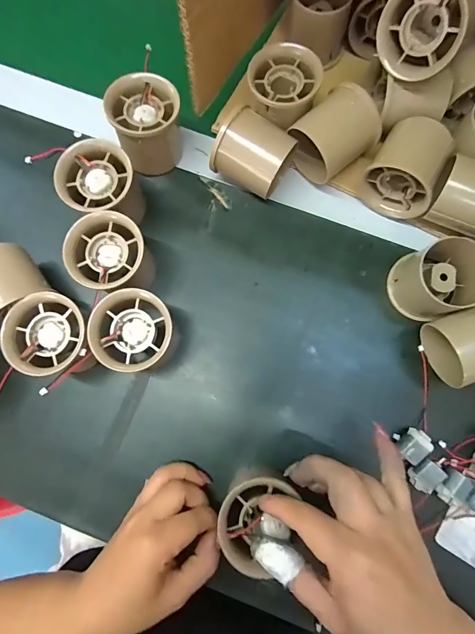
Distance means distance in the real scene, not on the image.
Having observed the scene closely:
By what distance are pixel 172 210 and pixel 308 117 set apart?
128 millimetres

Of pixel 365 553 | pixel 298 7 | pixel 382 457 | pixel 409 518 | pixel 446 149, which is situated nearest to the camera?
pixel 365 553

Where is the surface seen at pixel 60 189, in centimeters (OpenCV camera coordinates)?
(-12.8, -9.2, 26.5)

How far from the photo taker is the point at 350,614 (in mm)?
170

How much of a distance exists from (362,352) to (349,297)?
0.046m

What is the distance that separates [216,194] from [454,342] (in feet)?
0.708

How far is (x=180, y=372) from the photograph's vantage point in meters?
0.291

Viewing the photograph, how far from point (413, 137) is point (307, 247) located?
0.109 meters

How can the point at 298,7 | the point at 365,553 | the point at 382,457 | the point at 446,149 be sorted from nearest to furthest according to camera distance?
1. the point at 365,553
2. the point at 382,457
3. the point at 446,149
4. the point at 298,7

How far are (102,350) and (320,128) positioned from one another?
0.227m

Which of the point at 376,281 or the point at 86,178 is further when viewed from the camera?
the point at 376,281

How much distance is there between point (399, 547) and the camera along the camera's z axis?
18.3cm

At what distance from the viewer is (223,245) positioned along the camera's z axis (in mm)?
307

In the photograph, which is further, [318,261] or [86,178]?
[318,261]

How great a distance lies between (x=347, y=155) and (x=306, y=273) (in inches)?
3.84

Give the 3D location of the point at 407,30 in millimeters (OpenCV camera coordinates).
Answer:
(116, -196, 251)

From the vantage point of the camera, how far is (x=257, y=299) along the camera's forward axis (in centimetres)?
30.1

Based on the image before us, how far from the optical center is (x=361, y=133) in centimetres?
28.0

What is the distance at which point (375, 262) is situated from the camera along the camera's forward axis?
30.4 cm

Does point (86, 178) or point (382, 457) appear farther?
point (86, 178)

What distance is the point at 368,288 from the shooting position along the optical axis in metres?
0.301

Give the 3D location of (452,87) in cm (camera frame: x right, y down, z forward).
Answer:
(16.2, -17.3, 27.6)

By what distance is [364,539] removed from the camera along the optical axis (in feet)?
0.582
